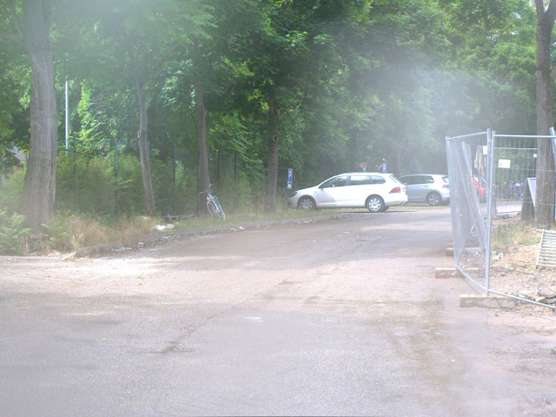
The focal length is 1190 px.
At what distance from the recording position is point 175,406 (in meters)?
7.94

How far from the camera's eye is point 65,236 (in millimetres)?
20604

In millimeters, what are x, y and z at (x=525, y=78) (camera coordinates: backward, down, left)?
(-68975, -7465, -14357)

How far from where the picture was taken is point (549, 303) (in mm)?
13715

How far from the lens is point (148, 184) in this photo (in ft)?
93.6

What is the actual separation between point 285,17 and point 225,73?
241 cm

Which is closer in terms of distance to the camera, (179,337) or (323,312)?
(179,337)

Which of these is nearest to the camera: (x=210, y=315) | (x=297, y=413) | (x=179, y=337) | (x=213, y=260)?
(x=297, y=413)

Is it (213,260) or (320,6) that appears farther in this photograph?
(320,6)

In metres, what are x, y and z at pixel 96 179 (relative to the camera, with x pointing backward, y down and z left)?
(-24.42, -0.58, 3.72)

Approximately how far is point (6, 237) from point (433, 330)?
35.3 feet

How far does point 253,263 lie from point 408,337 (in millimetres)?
8317

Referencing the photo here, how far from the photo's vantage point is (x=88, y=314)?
1295 centimetres

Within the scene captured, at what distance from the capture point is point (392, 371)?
30.8 feet

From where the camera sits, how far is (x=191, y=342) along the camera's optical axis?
36.2 feet

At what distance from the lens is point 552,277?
1648 cm

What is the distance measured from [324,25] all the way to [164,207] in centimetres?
759

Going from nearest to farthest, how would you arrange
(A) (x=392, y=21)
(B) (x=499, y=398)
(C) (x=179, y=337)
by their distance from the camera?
(B) (x=499, y=398) < (C) (x=179, y=337) < (A) (x=392, y=21)

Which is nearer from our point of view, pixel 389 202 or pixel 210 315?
pixel 210 315

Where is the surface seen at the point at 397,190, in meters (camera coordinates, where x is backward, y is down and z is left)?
(-43.80, -0.66, -4.41)

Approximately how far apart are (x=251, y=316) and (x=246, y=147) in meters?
29.3

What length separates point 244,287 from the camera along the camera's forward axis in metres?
16.0

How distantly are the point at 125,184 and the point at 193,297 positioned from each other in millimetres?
12182
